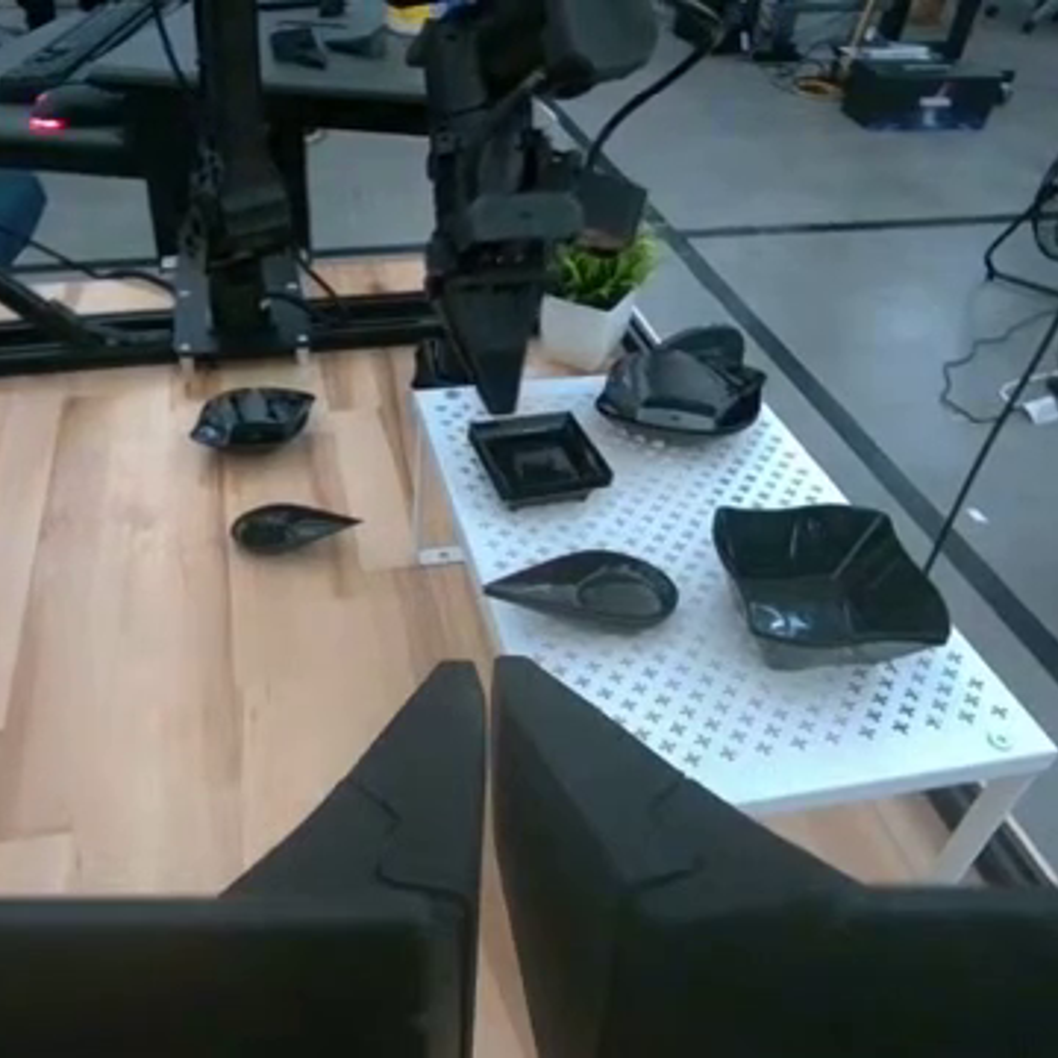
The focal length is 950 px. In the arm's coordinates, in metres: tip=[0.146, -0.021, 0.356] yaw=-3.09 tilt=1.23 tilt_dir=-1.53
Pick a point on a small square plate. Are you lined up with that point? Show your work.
Small square plate: at (545, 468)
Where the gripper would land if it went straight down: below the picture
Gap right in the picture ~ 0.073 m
Gap up in the picture ~ 0.353 m
Picture right, in the arm's axes = (cos(yaw), sin(yaw)) = (cos(-3.09), sin(-3.09)) = (-0.999, -0.052)
Picture up, in the arm's axes = (-sin(yaw), cos(yaw)) = (0.052, -0.999)
Move = gap right * picture right + gap up * picture up = 0.073 * (-0.999, -0.052) + 0.353 * (0.052, -0.999) = (-0.055, -0.356) m
Goal = tip + move = (0.146, -0.021) + (-0.055, -0.356) = (0.091, -0.377) m
Length of the move = sqrt((-0.055)**2 + (-0.356)**2) = 0.360 m
Lined up (within 0.02 m)? 0.360 >= 0.02, so no
